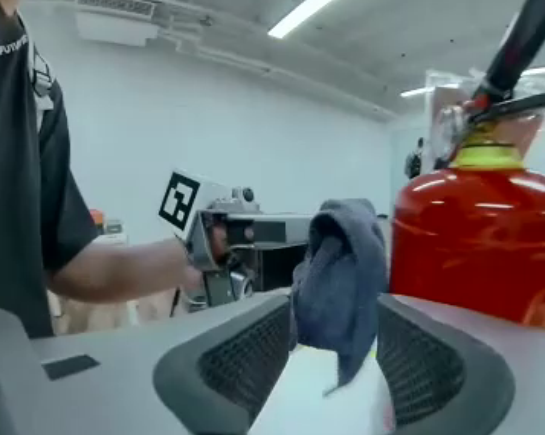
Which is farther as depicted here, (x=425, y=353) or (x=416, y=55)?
(x=416, y=55)

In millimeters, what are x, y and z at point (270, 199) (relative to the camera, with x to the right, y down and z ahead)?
(-32, -316, 4064)

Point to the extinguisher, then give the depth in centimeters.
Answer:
[495,240], 7.3 centimeters

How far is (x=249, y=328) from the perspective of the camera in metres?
0.088

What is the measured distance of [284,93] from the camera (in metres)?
3.789

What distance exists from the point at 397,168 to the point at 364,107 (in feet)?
5.907

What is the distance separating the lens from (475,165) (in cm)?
9.2

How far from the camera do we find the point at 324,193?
4.551m

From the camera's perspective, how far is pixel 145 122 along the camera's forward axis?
296.5 cm

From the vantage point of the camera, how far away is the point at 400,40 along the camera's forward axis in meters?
2.962

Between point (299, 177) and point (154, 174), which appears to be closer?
point (154, 174)

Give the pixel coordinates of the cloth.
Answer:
(342, 286)

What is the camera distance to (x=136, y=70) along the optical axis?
270.9 cm

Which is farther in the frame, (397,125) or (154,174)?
(397,125)

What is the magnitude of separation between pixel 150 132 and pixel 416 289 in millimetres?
3626

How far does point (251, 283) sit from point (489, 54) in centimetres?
545.0

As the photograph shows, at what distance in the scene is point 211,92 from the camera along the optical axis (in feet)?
10.712

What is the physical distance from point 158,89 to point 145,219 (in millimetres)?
1804

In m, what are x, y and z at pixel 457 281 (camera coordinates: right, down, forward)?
(0.089, 0.036, 0.091)
